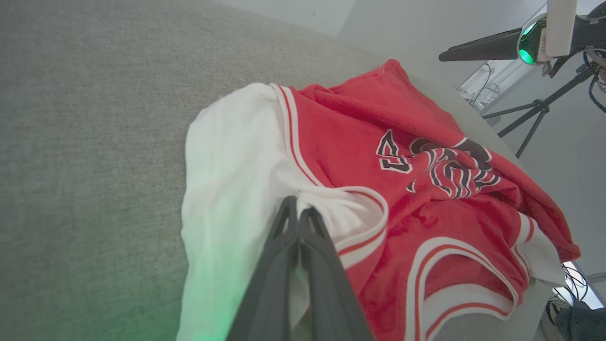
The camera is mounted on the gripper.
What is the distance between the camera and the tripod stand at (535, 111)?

Roughly 30.8 inches.

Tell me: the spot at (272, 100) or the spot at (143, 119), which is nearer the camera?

The spot at (143, 119) is the nearer one.

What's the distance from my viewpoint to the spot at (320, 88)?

8.2 inches, roughly.

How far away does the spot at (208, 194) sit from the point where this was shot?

Approximately 4.3 inches.

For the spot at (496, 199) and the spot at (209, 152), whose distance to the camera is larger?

The spot at (496, 199) is further away.

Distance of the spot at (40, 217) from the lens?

I'd estimate 3.3 inches.

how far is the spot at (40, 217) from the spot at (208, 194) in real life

Just about 2.4 inches.

